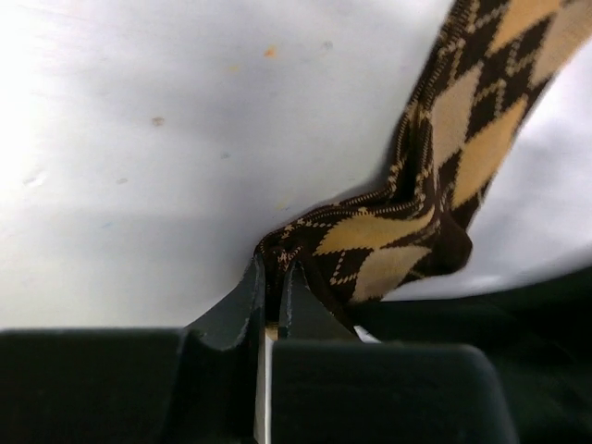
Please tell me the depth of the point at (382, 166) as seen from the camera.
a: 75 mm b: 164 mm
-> b
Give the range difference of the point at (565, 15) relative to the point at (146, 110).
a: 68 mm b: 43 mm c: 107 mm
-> b
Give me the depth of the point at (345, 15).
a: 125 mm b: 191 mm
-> a
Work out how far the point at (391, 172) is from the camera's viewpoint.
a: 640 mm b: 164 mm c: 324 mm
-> b
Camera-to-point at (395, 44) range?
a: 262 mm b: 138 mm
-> b
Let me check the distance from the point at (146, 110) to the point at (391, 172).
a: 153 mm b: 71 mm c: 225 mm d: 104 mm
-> d
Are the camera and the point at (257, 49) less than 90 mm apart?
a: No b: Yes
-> a
